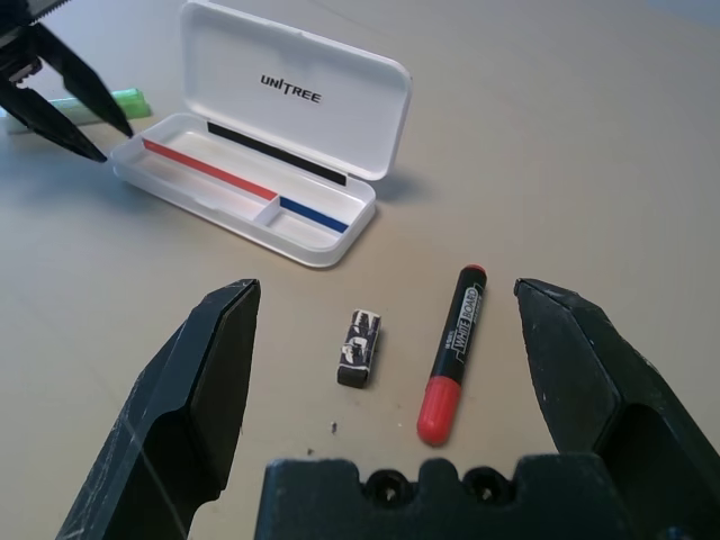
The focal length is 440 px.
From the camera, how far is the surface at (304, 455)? ~21.1 centimeters.
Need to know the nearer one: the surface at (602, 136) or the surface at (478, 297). The surface at (478, 297).
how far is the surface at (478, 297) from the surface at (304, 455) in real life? ~14.0 centimeters.
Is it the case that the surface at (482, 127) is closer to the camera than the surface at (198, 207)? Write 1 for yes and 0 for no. 0
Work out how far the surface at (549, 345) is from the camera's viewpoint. ~10.0 centimeters.
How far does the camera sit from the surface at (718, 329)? ~28.7 centimeters.
